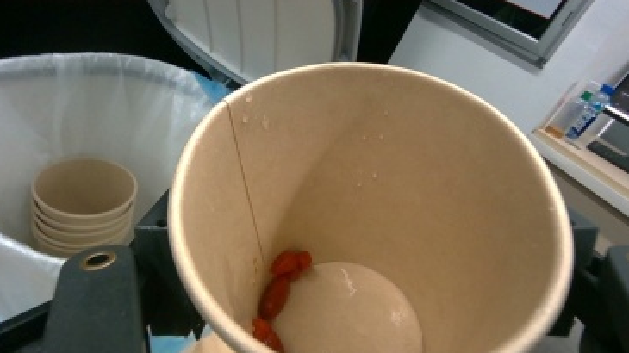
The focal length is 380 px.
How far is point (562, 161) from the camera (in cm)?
120.6
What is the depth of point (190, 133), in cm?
32.0
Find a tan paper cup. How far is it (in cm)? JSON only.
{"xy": [352, 162], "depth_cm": 12.0}
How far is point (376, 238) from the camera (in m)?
0.14
